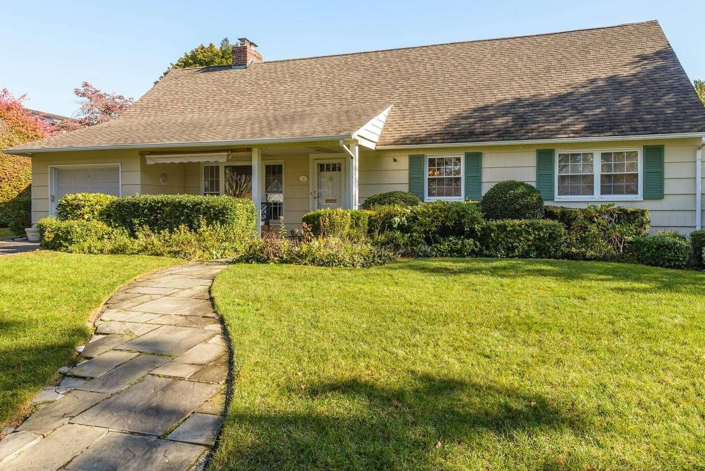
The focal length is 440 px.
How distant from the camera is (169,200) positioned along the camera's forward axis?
10044 millimetres

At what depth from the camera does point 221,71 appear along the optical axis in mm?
17041

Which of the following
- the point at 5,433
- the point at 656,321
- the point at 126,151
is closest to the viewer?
the point at 5,433

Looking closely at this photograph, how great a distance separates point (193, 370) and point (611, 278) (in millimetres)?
5515

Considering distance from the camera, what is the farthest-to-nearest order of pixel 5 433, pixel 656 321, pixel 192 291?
pixel 192 291 > pixel 656 321 > pixel 5 433

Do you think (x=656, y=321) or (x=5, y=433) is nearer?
(x=5, y=433)

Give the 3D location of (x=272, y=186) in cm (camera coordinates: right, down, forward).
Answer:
(-246, -157, 1384)

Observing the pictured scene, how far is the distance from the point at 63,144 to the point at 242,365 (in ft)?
41.0

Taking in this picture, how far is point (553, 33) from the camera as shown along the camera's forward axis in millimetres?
13673

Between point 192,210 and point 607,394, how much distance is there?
8.87m

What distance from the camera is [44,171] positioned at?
45.8 feet

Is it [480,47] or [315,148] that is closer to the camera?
[315,148]

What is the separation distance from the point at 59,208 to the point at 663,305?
11832 mm

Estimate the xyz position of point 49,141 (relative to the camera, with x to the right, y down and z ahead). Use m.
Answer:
(-8.87, -2.81, 13.58)

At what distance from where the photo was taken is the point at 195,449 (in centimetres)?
248

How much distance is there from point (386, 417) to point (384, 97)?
39.9 ft

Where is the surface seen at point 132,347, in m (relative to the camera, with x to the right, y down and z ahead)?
(-1.92, 0.98, 4.08)

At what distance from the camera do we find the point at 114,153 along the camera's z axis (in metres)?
13.3

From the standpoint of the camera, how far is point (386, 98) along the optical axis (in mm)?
13401

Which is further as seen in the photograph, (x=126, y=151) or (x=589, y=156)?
(x=126, y=151)

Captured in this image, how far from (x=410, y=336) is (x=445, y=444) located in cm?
162

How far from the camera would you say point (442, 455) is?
88.1 inches

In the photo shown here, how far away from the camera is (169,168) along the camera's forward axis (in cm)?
1421
